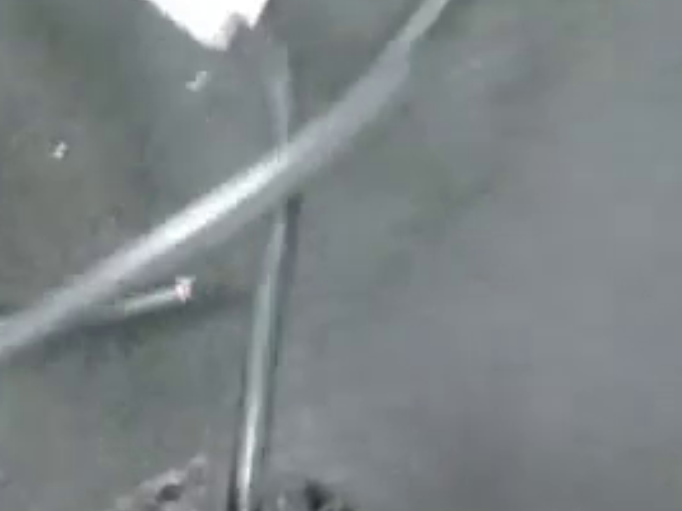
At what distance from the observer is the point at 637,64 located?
0.19 m

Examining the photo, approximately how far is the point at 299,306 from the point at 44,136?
4.8 cm

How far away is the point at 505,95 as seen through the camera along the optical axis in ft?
0.61

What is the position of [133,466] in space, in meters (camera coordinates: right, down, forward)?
(-0.034, 0.035, 0.189)

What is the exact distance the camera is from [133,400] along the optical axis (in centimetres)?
18.7

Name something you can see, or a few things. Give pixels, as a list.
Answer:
- cord [265,339]

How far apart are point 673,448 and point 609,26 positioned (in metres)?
0.07

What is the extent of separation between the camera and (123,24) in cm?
17.5

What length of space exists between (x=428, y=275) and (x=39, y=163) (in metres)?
0.07

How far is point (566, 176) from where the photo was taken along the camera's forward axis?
19.2 centimetres

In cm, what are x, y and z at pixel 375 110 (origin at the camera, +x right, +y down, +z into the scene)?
(0.5, -2.3, 18.5)

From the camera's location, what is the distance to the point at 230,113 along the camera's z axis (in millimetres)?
181

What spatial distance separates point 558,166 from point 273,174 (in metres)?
0.05

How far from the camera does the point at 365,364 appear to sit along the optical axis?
193mm

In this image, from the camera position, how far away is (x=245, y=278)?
18.6cm
